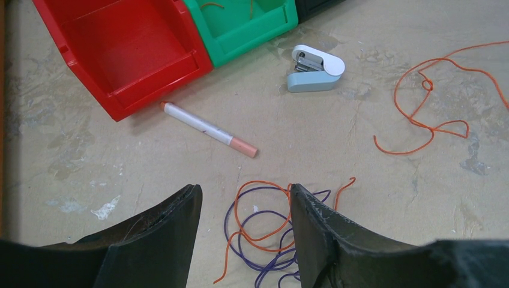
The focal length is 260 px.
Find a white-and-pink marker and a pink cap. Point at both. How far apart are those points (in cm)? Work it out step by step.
White-and-pink marker: at (172, 110), depth ≈ 29.2 cm
Pink cap: at (239, 145), depth ≈ 28.8 cm
Offset in the image plane ≈ 8.6 cm
Depth offset = 29.2 − 28.8 = 0.4 cm
Total distance = √(offset in the image plane² + depth offset²) = √(8.6² + 0.4²) = 8.6 cm
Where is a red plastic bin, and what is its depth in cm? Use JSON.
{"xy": [128, 41], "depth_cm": 32.2}
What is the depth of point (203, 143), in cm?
29.5
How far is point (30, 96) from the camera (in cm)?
29.5
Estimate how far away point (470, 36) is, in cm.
36.7
